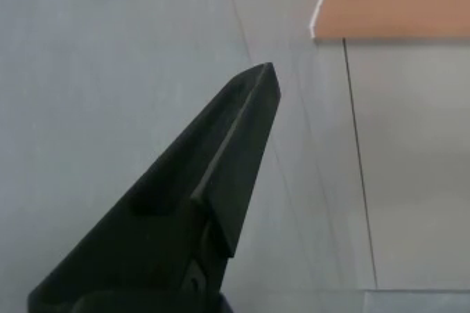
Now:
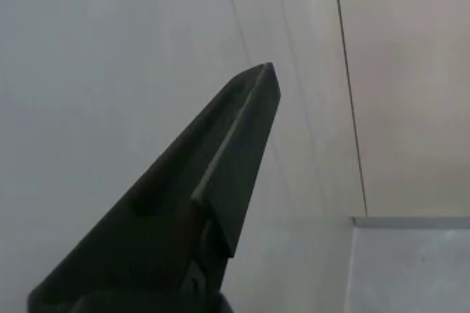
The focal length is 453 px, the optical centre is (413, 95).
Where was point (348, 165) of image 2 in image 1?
[363, 252]
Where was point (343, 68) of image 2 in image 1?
[360, 191]
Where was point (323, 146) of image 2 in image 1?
[344, 249]
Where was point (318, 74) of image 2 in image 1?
[341, 199]
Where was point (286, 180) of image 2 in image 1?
[320, 301]
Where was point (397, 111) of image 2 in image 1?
[402, 218]
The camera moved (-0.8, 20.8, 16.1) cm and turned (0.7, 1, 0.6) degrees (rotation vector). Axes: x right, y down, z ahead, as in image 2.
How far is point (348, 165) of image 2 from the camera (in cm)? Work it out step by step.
Same point in image 1: (363, 252)
Lens distortion: small
With the camera's turn undone = (363, 252) rotated by (-0.7, -1, -0.6) degrees = (356, 259)
Disparity in y = 259 − 165 = 94 px
Pixels from centre = 259 − 95 = 164 px
Depth = (focal length × move down − pixels from centre × move ahead) ÷ disparity = (453 × 20.8 − 164 × 16.1) ÷ 94 = (9422.4 − 2640.4) ÷ 94 = 6782 ÷ 94 = 72.1 cm
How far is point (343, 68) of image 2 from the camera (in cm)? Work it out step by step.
Same point in image 1: (360, 191)
Lens distortion: small
With the camera's turn undone = (360, 191) rotated by (-0.7, -1, -0.6) degrees = (353, 198)
Disparity in y = 198 − 68 = 130 px
Pixels from centre = 198 − 95 = 103 px
Depth = (focal length × move down − pixels from centre × move ahead) ÷ disparity = (453 × 20.8 − 103 × 16.1) ÷ 130 = (9422.4 − 1658.3) ÷ 130 = 7764.1 ÷ 130 = 59.7 cm
